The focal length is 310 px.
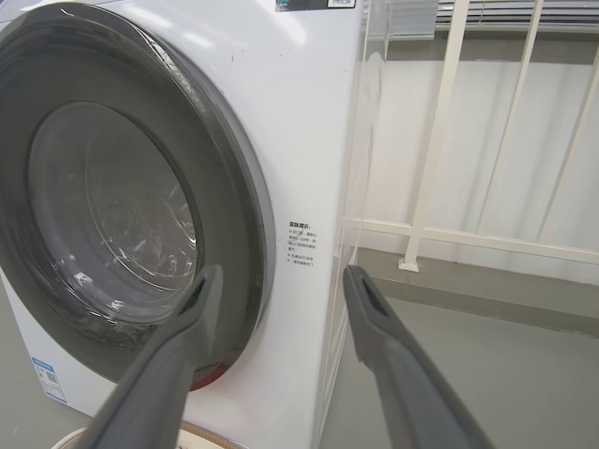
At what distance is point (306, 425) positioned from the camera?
0.401m

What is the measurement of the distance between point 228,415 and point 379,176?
107.9 centimetres

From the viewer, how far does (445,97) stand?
3.500 ft

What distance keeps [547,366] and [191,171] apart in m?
1.105

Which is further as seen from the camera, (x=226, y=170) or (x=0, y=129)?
(x=0, y=129)

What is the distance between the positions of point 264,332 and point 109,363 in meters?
0.270

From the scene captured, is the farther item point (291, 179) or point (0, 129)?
point (0, 129)

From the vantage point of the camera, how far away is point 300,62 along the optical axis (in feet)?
0.916

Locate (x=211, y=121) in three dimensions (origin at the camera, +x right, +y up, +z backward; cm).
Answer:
(-7.9, 9.2, -27.4)

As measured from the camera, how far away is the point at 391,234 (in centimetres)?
136.1

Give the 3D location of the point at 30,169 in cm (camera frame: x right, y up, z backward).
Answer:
(-39.5, 8.3, -41.6)

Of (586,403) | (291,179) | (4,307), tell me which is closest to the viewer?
(291,179)

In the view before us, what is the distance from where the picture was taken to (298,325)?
35.7 centimetres

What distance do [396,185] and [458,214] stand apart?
0.893 feet

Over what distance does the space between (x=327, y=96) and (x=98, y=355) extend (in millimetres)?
490

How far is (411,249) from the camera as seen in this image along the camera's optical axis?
1245mm

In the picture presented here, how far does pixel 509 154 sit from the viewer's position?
118.6 centimetres

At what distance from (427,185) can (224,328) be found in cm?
102.0

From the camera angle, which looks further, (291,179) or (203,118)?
(291,179)

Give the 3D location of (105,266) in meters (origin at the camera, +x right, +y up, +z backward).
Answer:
(-0.329, -0.071, -0.486)

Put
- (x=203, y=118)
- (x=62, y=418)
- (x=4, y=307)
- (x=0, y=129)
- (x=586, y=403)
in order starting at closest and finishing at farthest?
(x=203, y=118) → (x=0, y=129) → (x=62, y=418) → (x=586, y=403) → (x=4, y=307)

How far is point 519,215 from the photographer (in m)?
1.220

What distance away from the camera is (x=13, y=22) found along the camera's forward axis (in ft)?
1.007
